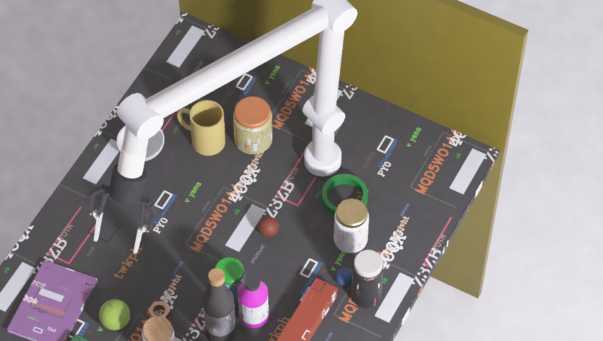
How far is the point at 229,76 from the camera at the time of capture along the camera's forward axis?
3.342 meters

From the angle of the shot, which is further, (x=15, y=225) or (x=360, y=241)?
(x=15, y=225)

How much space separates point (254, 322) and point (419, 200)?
0.452 meters

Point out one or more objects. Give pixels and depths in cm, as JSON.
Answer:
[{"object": "bottle", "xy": [218, 308], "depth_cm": 346.5}, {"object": "jar", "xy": [367, 278], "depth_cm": 353.0}]

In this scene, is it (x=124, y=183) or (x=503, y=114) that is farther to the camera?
(x=503, y=114)

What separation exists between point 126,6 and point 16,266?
4.418 feet

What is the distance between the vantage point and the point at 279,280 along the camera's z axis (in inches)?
144.39

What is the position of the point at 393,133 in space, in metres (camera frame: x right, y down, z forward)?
(0.197, -0.080, 3.864)

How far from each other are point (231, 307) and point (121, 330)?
259mm

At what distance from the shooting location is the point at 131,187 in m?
3.373

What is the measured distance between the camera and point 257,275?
3.674 metres

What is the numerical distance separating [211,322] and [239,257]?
0.223m

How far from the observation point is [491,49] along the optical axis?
3.582m

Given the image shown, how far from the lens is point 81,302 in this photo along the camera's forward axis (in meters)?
3.627

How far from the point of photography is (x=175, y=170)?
3.811 metres

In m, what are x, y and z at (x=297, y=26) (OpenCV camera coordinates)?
(-0.007, -0.268, 3.367)

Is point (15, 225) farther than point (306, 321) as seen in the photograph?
Yes

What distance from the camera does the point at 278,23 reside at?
3.885 metres
